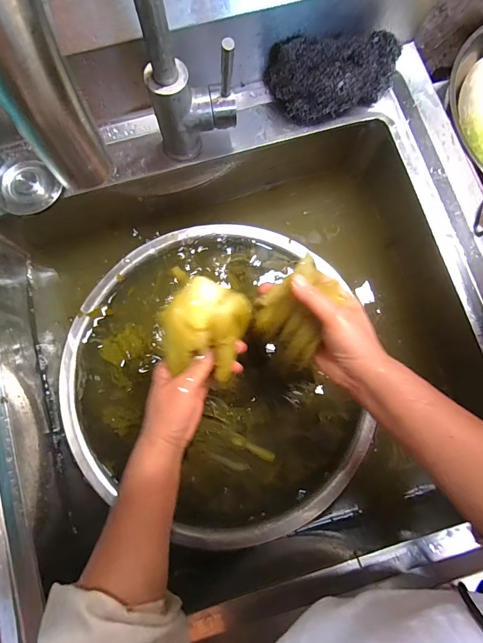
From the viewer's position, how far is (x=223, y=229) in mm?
548

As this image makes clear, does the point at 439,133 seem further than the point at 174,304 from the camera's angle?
Yes

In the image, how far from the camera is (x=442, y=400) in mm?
297

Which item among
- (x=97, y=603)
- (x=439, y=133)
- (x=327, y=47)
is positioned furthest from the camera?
(x=439, y=133)

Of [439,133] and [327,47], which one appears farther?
[439,133]

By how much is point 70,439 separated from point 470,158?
669 millimetres

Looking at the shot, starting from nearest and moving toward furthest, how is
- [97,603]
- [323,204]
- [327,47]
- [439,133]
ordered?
[97,603] < [327,47] < [439,133] < [323,204]

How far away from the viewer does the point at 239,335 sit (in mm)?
348

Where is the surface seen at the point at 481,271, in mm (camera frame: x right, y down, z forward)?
(294, -61, 425)

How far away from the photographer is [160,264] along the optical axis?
54.2cm

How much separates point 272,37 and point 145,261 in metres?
0.341

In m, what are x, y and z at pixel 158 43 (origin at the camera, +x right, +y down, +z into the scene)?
(-0.073, -0.246, 0.307)

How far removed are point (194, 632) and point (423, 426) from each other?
12.47 inches

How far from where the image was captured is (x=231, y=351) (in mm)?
344

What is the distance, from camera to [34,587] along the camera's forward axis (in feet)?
1.227

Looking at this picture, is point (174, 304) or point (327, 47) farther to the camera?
point (327, 47)

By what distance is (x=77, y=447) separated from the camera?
490 millimetres

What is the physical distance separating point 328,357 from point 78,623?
0.919 feet

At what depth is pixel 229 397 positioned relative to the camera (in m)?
0.506

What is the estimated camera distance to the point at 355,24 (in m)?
0.426

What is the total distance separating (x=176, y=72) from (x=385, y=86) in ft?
0.923

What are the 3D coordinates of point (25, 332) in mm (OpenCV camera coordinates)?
(-313, 16, 502)

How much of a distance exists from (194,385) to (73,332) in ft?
0.877
